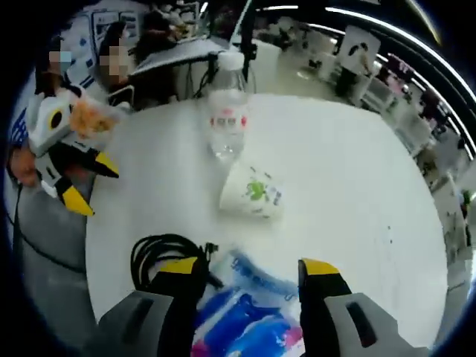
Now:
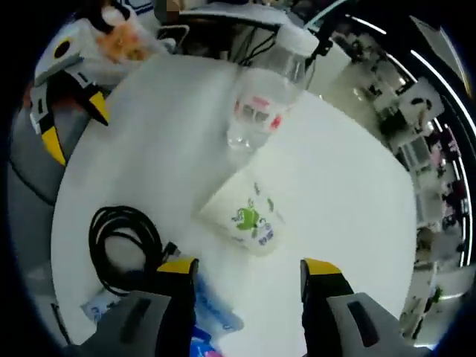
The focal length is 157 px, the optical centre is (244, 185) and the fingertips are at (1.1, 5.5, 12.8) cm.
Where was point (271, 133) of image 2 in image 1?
[244, 130]
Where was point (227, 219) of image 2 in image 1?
[241, 197]
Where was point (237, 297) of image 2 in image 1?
[279, 262]
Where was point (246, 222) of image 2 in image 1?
[256, 192]
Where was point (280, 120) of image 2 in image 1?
[246, 118]
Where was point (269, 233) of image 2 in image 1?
[277, 193]
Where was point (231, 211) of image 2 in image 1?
[241, 191]
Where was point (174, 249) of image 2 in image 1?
[212, 246]
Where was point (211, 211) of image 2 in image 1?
[226, 199]
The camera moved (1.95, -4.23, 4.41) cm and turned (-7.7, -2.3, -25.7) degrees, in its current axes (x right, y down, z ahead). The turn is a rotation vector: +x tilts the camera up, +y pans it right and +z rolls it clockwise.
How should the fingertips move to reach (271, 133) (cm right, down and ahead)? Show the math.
Match in image 1: (244, 130)
Lens distortion: small
With the camera's turn undone = (244, 130) rotated by (7.7, 2.3, 25.7) degrees = (280, 113)
Shift in y = 113 − 133 = -20 px
Pixels from centre = 113 − 185 = -72 px
Depth = (focal length × move down − pixels from centre × move ahead) ÷ shift = (157 × (-4.23) − (-72) × 4.41) ÷ (-20) = (-664.11 − (-317.52)) ÷ (-20) = -346.59 ÷ (-20) = 17.3 cm
Right of the camera ≈ 3.0 cm
Down from the camera ≈ -6.0 cm
Offset = (right, down, depth) − fingertips = (3.0, -6.0, 17.3) − (1.1, 5.5, 12.8) = (1.9, -11.5, 4.5) cm
If I closed now, would that point be between the fingertips? no
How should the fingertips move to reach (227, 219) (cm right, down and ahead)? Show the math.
Match in image 1: (241, 197)
Lens distortion: small
With the camera's turn undone = (241, 197) rotated by (7.7, 2.3, 25.7) degrees = (247, 175)
Shift in y = 175 − 219 = -44 px
Pixels from centre = 175 − 185 = -10 px
Depth = (focal length × move down − pixels from centre × move ahead) ÷ shift = (157 × (-4.23) − (-10) × 4.41) ÷ (-44) = (-664.11 − (-44.1)) ÷ (-44) = -620.01 ÷ (-44) = 14.1 cm
Right of the camera = (x − centre x) × depth ÷ focal length = (227 − 244) × 14.1 ÷ 157 = -1.5 cm
Down from the camera = (y − centre y) × depth ÷ focal length = (219 − 185) × 14.1 ÷ 157 = 3.1 cm
Offset = (right, down, depth) − fingertips = (-1.5, 3.1, 14.1) − (1.1, 5.5, 12.8) = (-2.6, -2.4, 1.3) cm
If I closed now, would that point be between the fingertips? no
